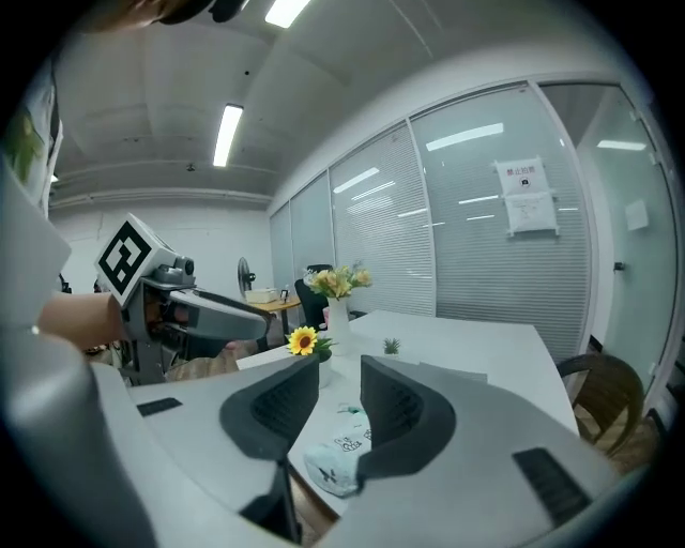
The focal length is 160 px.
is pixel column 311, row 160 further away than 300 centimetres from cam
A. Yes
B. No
B. No
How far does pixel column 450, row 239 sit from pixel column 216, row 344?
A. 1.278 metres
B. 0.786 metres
A. 1.278 metres
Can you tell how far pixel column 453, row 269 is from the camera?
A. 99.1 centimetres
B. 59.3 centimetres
A. 99.1 centimetres
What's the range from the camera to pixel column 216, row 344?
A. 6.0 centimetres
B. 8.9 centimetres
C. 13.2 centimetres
C. 13.2 centimetres
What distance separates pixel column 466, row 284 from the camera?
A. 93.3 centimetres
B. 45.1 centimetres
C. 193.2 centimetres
A. 93.3 centimetres
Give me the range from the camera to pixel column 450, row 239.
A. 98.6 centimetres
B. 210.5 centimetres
A. 98.6 centimetres
